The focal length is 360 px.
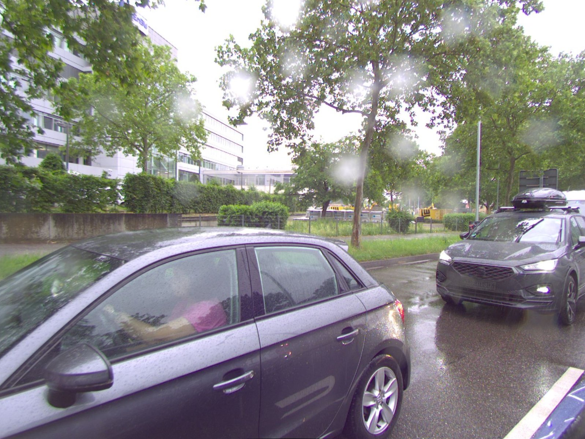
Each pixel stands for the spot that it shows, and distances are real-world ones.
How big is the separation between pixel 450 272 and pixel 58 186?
15737mm

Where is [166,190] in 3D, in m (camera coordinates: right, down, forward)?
(-6.74, -1.52, 19.30)

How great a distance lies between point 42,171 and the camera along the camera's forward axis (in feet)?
57.5

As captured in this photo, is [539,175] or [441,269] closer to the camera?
[441,269]

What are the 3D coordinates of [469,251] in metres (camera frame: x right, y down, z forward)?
(2.79, 0.48, 5.76)

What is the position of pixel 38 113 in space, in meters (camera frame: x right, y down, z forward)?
(-5.60, -2.24, 7.90)

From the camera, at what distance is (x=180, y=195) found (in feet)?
68.1

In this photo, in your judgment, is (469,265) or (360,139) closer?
(469,265)

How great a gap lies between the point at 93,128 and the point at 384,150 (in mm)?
24431

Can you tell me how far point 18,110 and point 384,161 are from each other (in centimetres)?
1271

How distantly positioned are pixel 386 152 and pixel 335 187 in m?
16.8

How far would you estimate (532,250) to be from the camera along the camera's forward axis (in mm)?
5338

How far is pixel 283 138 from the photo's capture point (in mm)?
13975

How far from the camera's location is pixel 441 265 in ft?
19.6

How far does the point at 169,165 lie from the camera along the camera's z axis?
2606 inches

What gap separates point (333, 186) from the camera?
32.2m

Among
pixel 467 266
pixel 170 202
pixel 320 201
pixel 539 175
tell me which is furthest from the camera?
pixel 320 201

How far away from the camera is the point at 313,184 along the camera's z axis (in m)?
32.8

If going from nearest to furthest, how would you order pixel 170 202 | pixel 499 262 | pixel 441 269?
pixel 499 262 → pixel 441 269 → pixel 170 202

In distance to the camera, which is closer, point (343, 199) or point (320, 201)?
point (343, 199)

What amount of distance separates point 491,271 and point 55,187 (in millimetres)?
16465

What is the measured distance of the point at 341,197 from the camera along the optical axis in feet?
108

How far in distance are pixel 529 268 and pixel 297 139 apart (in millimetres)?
11042
